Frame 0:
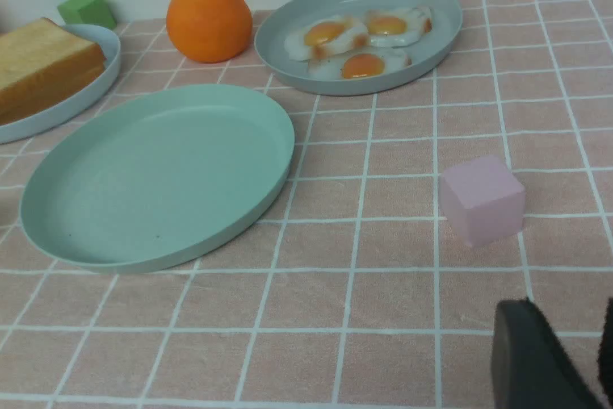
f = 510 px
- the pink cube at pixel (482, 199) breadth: 5 centimeters.
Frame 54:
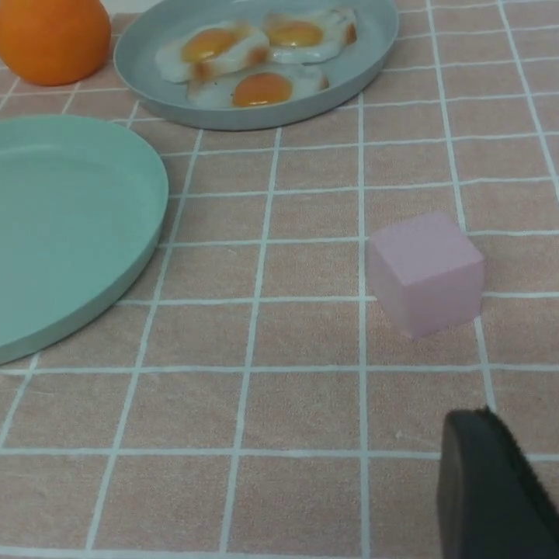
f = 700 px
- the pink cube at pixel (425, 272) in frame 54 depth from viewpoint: 27 centimeters.
